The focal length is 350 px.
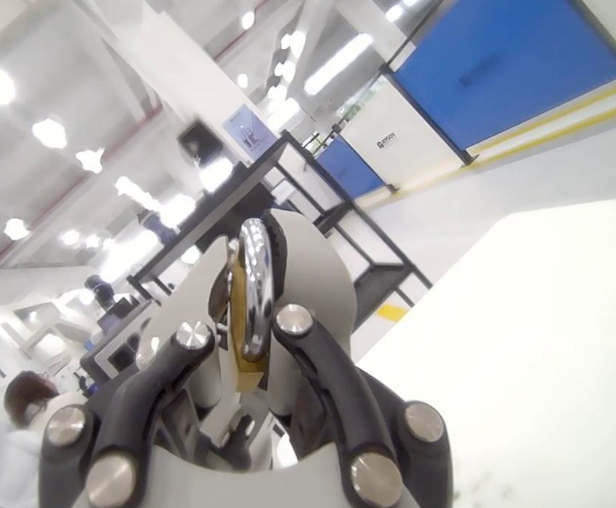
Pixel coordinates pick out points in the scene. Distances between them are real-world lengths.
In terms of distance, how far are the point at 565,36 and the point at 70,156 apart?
418.7 centimetres

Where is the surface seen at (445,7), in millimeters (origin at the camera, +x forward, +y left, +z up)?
(2327, -903, 1607)

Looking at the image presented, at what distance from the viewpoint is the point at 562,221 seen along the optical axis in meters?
0.54

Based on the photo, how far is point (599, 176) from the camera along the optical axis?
68.24 inches

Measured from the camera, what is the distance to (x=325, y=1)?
4.02 meters

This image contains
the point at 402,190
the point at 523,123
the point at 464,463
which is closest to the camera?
the point at 464,463

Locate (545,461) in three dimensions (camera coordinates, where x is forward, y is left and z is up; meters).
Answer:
(0.301, -0.191, -0.168)

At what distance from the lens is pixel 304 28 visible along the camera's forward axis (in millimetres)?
4368

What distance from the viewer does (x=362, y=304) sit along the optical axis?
1.40 metres

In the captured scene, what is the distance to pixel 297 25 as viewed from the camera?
173.65 inches

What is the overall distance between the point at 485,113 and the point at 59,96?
346.5 centimetres

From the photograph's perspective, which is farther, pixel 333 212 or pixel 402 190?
pixel 402 190

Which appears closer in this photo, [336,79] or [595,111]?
[595,111]

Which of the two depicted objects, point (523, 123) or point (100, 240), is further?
point (100, 240)

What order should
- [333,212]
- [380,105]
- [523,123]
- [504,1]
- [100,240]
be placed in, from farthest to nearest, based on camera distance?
[100,240]
[380,105]
[523,123]
[504,1]
[333,212]

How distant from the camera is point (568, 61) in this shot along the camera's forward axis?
2148 millimetres

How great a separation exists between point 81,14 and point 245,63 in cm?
243.3

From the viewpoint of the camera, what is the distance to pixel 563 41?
2.07m

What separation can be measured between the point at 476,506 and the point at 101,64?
3621 millimetres

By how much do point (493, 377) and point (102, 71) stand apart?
358.4cm

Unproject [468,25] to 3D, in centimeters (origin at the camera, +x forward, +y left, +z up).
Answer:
(232.9, -103.9, 147.5)

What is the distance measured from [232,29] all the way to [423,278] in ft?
12.24

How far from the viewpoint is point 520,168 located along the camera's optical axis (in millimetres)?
2394
